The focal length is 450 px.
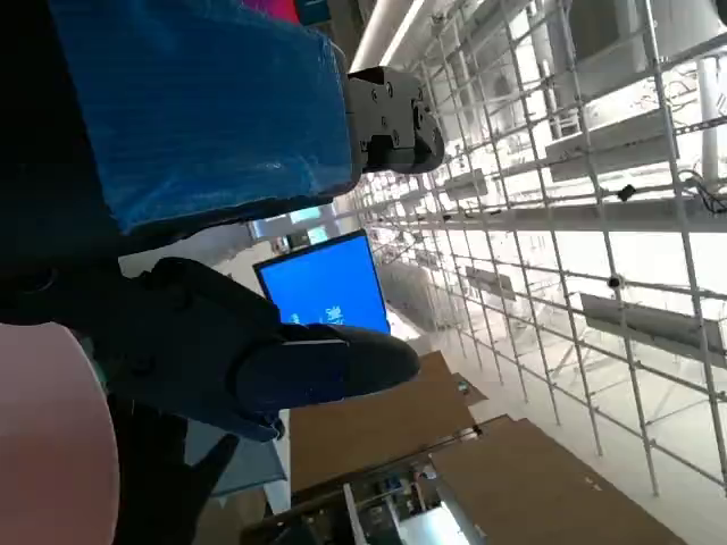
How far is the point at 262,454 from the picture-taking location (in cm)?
108.3

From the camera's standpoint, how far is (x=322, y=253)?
1.364 m

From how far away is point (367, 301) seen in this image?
55.64 inches
